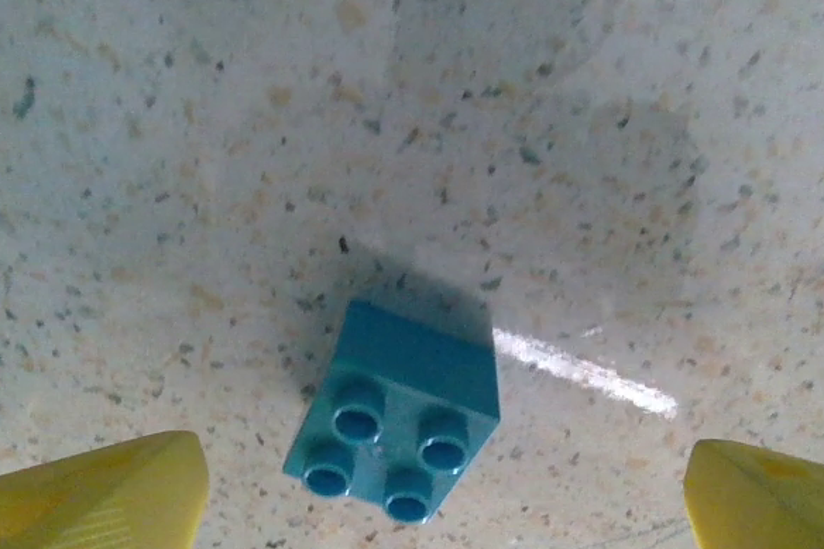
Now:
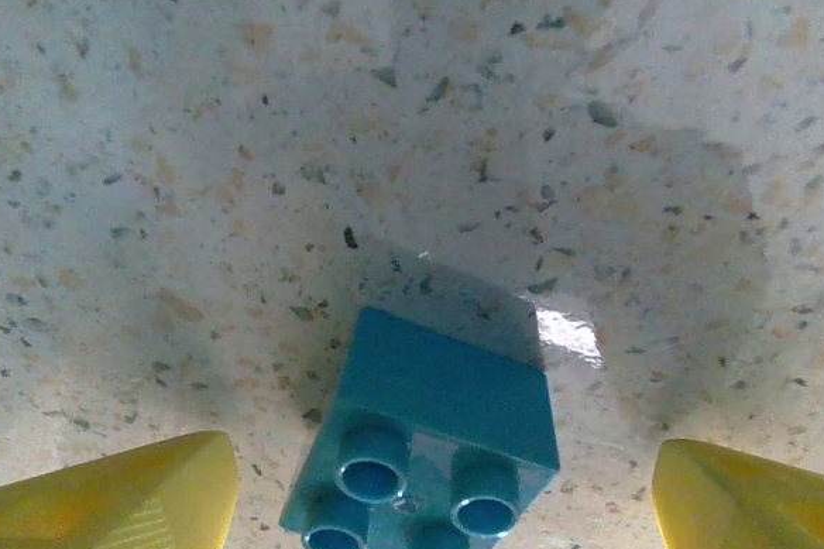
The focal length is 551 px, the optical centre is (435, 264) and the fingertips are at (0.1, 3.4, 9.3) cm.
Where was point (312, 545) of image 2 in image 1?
[309, 482]
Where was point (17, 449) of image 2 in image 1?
[57, 421]
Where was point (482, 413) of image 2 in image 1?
[443, 378]
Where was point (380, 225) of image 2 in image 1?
[366, 235]
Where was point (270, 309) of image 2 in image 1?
[278, 301]
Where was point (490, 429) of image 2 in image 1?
[448, 389]
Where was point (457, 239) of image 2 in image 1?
[425, 246]
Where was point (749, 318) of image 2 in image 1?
[649, 310]
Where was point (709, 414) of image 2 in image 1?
[624, 389]
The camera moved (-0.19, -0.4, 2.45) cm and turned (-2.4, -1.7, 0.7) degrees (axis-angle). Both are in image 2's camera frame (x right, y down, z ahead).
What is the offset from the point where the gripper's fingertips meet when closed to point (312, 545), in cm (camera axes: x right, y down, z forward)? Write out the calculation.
Same point in image 1: (309, 482)
Lens distortion: small
Without the rotation = (309, 482) rotated by (2.4, 1.7, -0.7) degrees = (330, 456)
Parallax in y = 456 - 545 = -89 px
Pixels from centre = 456 - 264 = 192 px
Depth = (focal length * move down - pixels from centre * move ahead) / parallax = (551 * (-0.4) - 192 * 2.45) / (-89) = (-220.4 - 470.4) / (-89) = -690.8 / (-89) = 7.8 cm
Right of the camera = (x - centre x) * depth / focal length = (312 - 435) * 7.8 / 551 = -1.7 cm
Down from the camera = (y - centre y) * depth / focal length = (545 - 264) * 7.8 / 551 = 4.0 cm
From the fingertips = (right, down, depth) - fingertips = (-1.7, 4.0, 7.8) - (0.1, 3.4, 9.3) = (-1.8, 0.6, -1.5) cm
Between the fingers? yes
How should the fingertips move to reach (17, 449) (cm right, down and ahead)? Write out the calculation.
Same point in image 1: (57, 421)
Lens distortion: small
Without the rotation = (57, 421) rotated by (2.4, 1.7, -0.7) degrees = (86, 398)
Parallax in x = 86 - 17 = 69 px
Pixels from centre = 86 - 435 = -349 px
Depth = (focal length * move right - pixels from centre * move ahead) / parallax = (551 * (-0.19) - (-349) * 2.45) / 69 = (-104.69 - (-855.05)) / 69 = 750.36 / 69 = 10.9 cm
Right of the camera = (x - centre x) * depth / focal length = (17 - 435) * 10.9 / 551 = -8.3 cm
Down from the camera = (y - centre y) * depth / focal length = (449 - 264) * 10.9 / 551 = 3.7 cm
From the fingertips = (right, down, depth) - fingertips = (-8.3, 3.7, 10.9) - (0.1, 3.4, 9.3) = (-8.4, 0.3, 1.6) cm
Between the fingers? no
